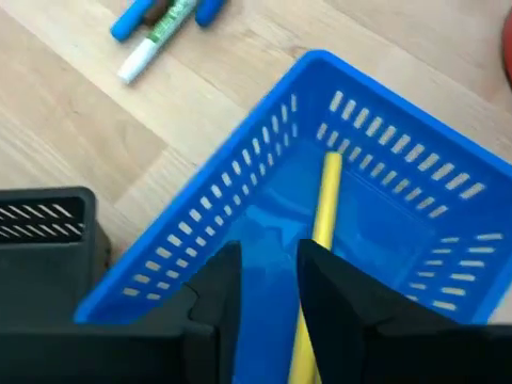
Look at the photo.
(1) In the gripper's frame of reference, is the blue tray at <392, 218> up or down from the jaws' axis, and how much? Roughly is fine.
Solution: Down by 2 cm.
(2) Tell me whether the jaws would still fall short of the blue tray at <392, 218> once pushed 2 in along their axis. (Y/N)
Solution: Y.
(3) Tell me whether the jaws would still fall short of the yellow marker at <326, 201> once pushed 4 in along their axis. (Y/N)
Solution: N.
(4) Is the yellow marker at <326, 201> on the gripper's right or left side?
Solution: Right.
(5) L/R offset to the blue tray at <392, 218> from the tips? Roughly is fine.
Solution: Right by 7 cm.
